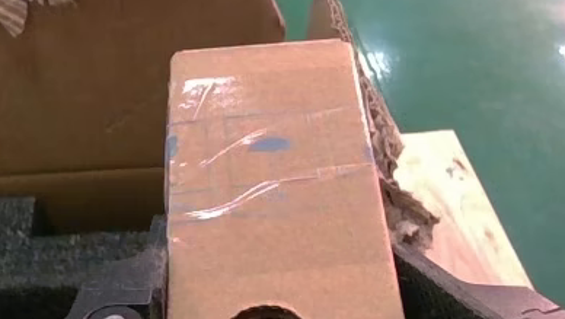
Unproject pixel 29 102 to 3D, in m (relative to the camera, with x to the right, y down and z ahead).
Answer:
(-0.150, -0.034, 0.372)

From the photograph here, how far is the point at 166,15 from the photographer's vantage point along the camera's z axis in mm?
354

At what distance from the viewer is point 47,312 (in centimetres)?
36.8

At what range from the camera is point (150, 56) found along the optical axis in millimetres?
370

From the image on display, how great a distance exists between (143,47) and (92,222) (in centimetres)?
14.5

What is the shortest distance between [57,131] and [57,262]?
0.082 metres

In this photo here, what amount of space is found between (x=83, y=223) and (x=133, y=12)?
168 millimetres

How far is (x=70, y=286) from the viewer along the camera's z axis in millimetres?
358

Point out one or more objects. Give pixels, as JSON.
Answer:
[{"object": "box", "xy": [278, 271]}]

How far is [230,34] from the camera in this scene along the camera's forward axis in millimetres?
371

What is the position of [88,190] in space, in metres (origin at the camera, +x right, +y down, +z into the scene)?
(-0.133, 0.021, 0.425)

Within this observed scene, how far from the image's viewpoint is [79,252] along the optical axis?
37.3cm

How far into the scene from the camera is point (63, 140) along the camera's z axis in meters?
0.395

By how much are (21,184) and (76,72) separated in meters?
0.096

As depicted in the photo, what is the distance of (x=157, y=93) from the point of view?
1.271 ft
